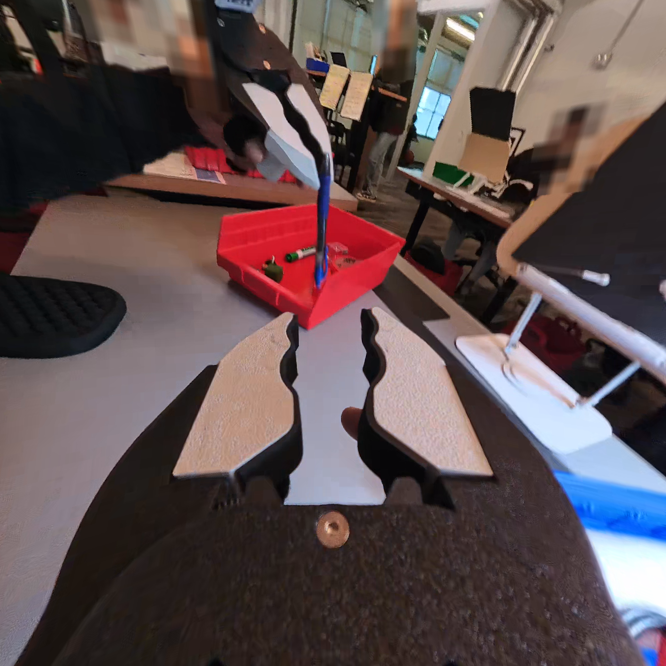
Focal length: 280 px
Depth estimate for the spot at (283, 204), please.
82.4 cm

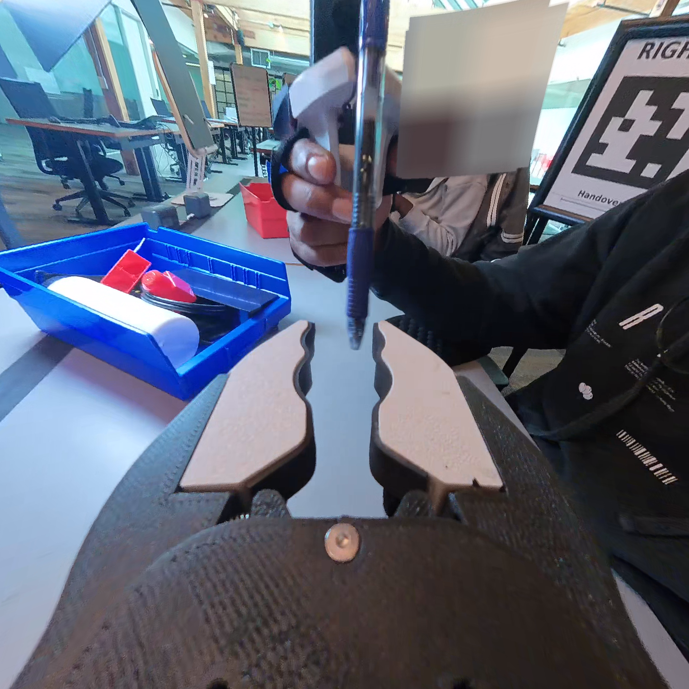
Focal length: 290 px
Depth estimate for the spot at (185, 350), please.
35.4 cm

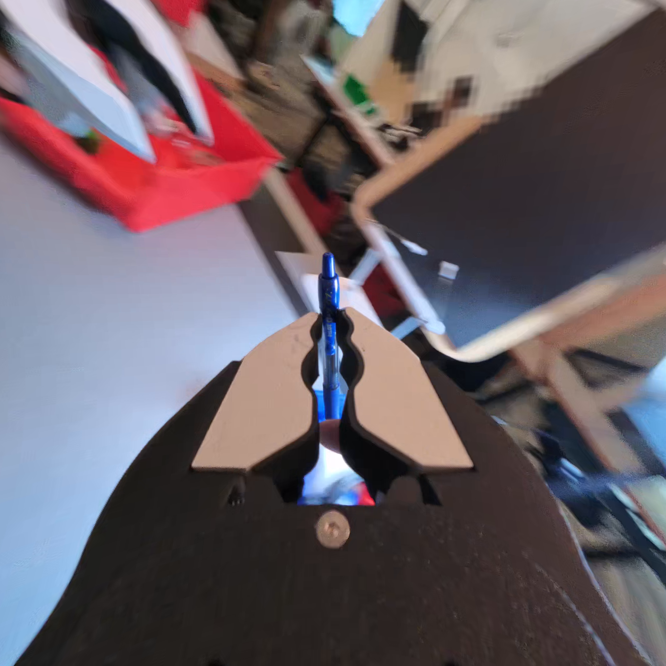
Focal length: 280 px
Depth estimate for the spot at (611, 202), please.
36.0 cm

